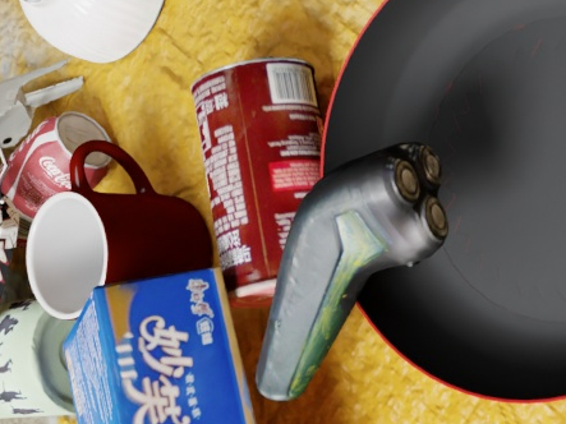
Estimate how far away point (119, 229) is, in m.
0.66
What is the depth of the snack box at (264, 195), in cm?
62.5
